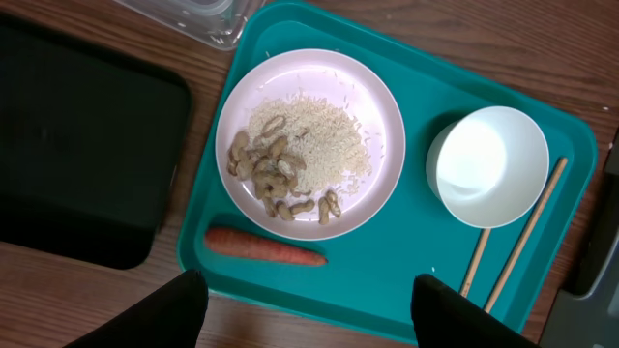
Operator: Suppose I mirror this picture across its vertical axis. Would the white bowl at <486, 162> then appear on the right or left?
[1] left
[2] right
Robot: 1
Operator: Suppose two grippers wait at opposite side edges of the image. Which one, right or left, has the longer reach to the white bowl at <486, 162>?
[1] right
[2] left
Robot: 2
